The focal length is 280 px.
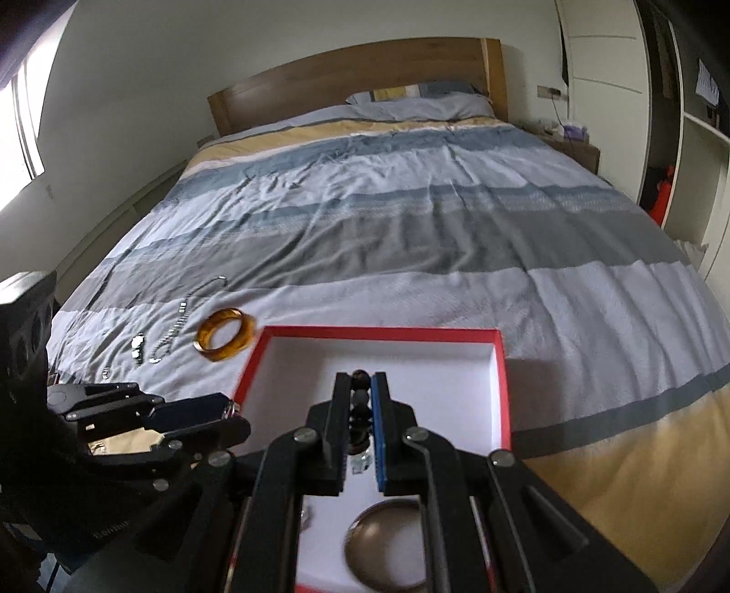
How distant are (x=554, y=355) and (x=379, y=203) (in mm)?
373

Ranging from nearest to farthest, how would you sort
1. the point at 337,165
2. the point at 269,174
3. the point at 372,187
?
the point at 372,187
the point at 337,165
the point at 269,174

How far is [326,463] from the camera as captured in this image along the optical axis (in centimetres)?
6.9

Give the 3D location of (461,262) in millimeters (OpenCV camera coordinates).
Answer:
(116, -52, 309)

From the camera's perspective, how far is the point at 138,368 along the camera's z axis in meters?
0.295

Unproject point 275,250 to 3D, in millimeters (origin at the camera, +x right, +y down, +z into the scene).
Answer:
(-134, -89, 419)

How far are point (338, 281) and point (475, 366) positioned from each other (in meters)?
0.187

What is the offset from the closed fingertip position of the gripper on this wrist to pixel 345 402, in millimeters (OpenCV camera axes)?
(-7, -3, -34)

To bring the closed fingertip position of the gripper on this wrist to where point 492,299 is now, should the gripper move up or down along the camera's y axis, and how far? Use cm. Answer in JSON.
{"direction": "up", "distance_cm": 4.4}

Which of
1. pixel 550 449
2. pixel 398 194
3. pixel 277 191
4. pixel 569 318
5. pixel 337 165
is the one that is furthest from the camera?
pixel 337 165

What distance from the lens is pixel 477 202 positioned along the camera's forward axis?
1.355 feet

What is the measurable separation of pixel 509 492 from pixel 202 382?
302 millimetres

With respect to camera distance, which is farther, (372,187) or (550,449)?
(372,187)

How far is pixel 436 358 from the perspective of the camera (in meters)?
0.227

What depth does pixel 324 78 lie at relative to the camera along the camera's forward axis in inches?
47.94

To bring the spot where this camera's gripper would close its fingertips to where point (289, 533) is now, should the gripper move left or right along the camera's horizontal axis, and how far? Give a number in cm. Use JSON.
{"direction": "left", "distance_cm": 1.6}

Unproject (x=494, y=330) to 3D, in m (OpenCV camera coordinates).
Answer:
(0.101, 0.018, 0.195)

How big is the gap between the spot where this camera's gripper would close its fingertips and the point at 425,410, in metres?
0.099

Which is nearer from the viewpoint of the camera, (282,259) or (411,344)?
(411,344)

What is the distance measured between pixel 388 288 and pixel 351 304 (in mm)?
43

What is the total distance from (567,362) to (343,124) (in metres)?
1.293

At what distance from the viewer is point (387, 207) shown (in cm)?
44.7

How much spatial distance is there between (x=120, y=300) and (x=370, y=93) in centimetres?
152.5

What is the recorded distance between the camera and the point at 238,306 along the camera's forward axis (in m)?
0.341

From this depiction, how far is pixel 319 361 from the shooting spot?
25.5 cm

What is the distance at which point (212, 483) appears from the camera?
0.177 ft
